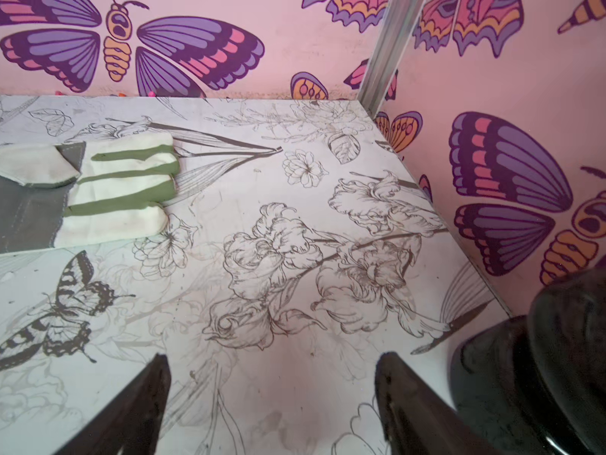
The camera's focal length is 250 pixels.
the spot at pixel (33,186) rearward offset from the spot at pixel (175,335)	4.1 centimeters
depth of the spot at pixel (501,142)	29.9 centimeters
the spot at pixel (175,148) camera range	29.2 centimeters
